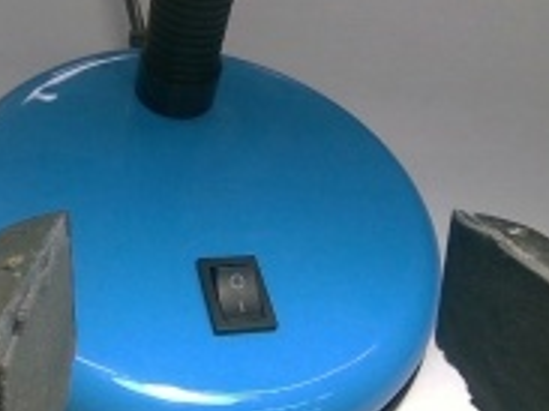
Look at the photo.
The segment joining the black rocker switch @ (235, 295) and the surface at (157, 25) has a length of 3 in.
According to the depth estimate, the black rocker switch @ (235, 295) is 6 in from the camera.
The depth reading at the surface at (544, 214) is 10 in.
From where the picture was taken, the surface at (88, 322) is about 5 in away.
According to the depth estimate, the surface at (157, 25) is 7 in from the camera.
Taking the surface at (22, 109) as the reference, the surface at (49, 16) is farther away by 3 in.
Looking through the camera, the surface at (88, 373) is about 5 in away.
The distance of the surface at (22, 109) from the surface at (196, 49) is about 2 in.
